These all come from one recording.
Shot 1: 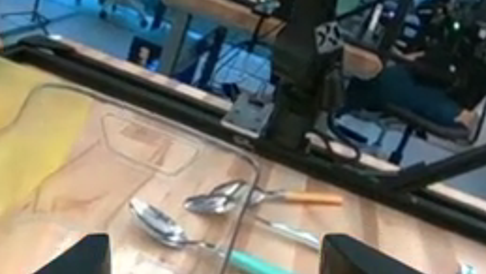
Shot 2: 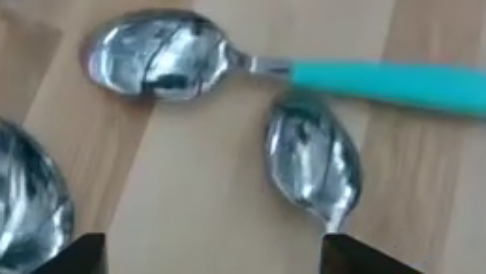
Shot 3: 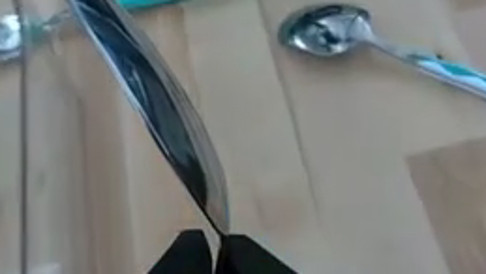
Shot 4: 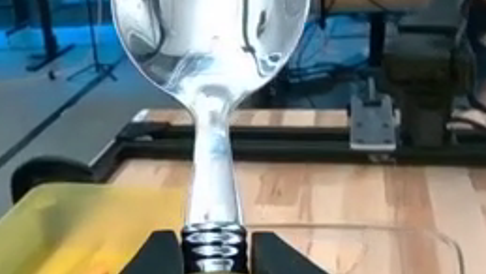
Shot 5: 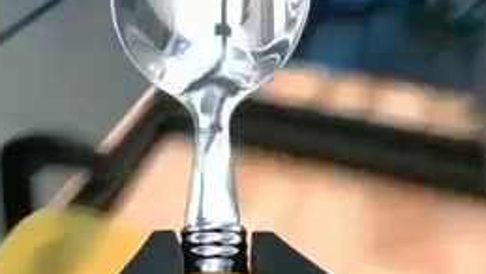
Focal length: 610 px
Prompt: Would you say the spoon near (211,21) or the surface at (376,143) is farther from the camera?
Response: the surface at (376,143)

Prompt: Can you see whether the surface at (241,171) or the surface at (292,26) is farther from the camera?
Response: the surface at (241,171)

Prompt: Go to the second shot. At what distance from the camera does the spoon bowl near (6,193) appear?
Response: 201 mm

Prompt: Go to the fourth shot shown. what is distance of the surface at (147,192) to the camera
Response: 536 mm

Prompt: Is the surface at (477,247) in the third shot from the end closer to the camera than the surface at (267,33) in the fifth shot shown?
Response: no

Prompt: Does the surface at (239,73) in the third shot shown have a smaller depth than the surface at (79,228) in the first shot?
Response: yes

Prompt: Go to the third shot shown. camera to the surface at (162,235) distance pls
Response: 283 mm

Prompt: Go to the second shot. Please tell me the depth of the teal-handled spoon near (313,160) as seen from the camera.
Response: 244 mm

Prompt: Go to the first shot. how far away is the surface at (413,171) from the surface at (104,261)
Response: 710 mm

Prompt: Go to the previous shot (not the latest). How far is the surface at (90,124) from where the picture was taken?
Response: 3121 mm

